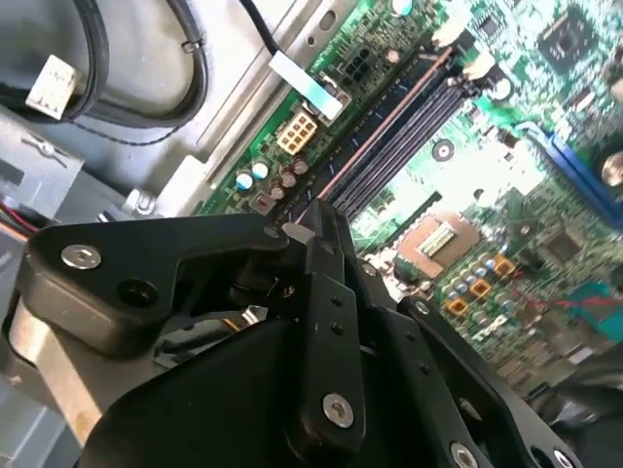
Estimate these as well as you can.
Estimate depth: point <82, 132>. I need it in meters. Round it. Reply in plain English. Point <82, 132> lies at roughly 0.20 meters from the camera.
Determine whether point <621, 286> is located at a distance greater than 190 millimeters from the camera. Yes
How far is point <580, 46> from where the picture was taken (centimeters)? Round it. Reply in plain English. The z-distance from the camera to point <580, 46> is 18 centimeters.
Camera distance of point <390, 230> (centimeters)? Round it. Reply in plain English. Along the camera's viewing axis, point <390, 230> is 22 centimeters out.
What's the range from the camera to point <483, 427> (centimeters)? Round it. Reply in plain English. Looking through the camera, point <483, 427> is about 9 centimeters away.
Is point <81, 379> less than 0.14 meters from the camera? Yes
